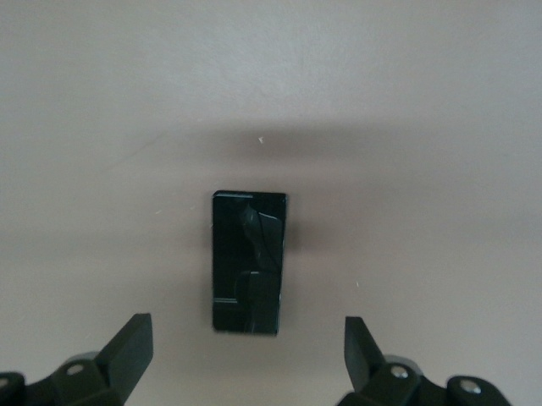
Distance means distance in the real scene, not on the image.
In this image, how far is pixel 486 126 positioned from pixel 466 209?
3.18 inches

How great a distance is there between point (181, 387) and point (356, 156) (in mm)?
334

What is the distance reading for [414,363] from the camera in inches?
14.91

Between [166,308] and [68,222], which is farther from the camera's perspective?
[166,308]

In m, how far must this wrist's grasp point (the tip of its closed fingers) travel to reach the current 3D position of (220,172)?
0.178

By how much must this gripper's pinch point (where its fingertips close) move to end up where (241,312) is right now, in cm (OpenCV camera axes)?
(-2.2, 5.5, 18.2)

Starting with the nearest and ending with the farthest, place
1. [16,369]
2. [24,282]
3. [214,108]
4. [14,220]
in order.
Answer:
[214,108], [14,220], [24,282], [16,369]

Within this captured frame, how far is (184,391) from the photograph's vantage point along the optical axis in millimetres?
390

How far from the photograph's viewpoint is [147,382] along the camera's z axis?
15.22 inches

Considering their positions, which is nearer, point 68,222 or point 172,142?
point 172,142

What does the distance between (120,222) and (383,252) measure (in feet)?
0.879

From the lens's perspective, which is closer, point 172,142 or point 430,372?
point 172,142

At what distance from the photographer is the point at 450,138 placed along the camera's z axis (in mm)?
302

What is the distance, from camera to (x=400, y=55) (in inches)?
11.05

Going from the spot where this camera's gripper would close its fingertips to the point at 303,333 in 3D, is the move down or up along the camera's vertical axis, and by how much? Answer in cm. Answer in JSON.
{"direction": "down", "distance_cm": 8.6}

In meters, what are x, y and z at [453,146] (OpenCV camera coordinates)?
(0.169, -0.054, 0.304)

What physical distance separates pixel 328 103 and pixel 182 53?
0.438ft

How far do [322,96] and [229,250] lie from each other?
0.558 feet

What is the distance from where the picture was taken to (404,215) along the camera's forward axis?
32.5cm

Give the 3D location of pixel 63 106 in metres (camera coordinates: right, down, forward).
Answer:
(-0.189, -0.089, 0.293)

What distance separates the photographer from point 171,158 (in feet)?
1.009

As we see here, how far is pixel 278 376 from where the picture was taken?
1.261 ft

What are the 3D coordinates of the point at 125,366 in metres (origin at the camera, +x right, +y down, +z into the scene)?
(-0.056, 0.062, 0.123)

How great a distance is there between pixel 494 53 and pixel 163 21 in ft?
0.931

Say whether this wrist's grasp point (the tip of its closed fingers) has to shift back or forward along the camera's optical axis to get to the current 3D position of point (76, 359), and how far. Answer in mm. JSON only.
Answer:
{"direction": "back", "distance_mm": 52}

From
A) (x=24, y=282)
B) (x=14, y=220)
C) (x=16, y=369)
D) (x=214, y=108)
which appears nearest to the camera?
(x=214, y=108)

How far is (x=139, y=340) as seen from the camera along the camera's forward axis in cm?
13.6
